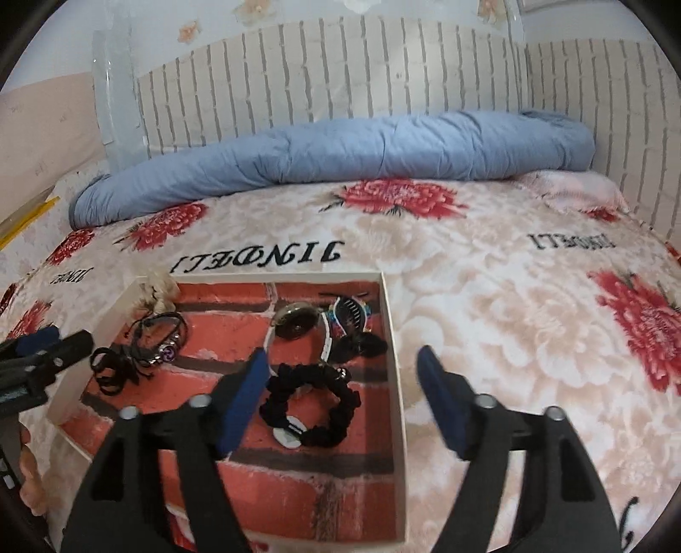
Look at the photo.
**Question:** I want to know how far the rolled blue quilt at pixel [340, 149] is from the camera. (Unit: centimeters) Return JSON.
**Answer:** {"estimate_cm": 60.9}

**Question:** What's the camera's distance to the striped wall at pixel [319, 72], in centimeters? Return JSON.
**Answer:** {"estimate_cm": 79.2}

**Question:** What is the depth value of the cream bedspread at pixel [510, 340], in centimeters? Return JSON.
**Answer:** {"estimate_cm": 20.4}

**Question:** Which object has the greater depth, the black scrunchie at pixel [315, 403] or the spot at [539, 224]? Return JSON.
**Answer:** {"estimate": "spot at [539, 224]"}

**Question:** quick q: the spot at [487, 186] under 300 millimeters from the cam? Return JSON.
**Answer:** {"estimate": false}

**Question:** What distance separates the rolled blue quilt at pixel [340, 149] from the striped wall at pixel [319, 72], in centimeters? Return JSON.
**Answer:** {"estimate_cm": 52.5}

